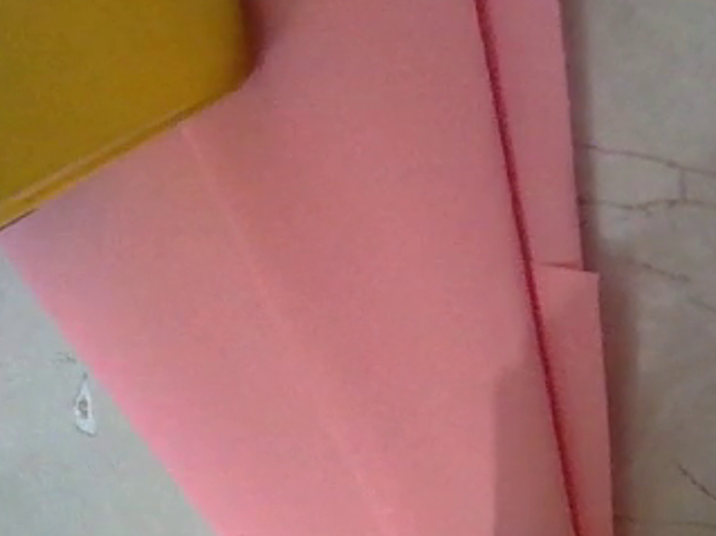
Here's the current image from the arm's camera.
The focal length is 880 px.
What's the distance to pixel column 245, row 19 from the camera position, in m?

0.085 m.

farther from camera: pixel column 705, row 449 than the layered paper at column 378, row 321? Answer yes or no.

No.

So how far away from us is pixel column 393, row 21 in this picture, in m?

0.074 m.

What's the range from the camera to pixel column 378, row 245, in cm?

8.3 cm.

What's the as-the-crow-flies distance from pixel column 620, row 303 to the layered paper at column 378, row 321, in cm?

2.6 cm.

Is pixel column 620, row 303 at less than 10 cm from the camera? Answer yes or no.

Yes.

